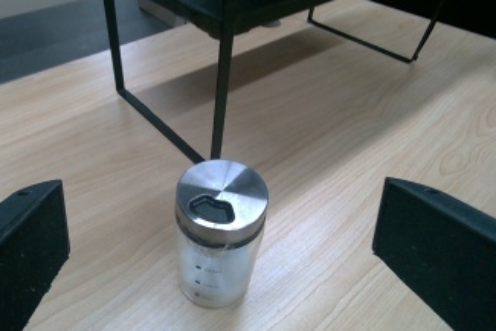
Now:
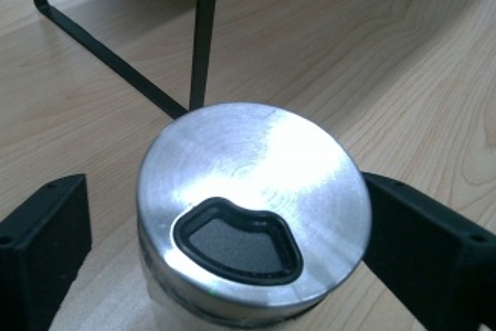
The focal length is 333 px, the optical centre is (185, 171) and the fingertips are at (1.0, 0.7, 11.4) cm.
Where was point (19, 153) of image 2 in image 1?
[99, 183]
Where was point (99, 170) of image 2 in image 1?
[151, 197]
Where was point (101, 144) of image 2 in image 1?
[152, 181]
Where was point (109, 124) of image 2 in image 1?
[158, 170]
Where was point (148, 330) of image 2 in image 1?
[172, 289]
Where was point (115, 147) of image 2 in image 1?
[161, 184]
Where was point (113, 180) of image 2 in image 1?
[159, 203]
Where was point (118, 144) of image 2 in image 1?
[163, 182]
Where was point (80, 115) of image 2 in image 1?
[139, 163]
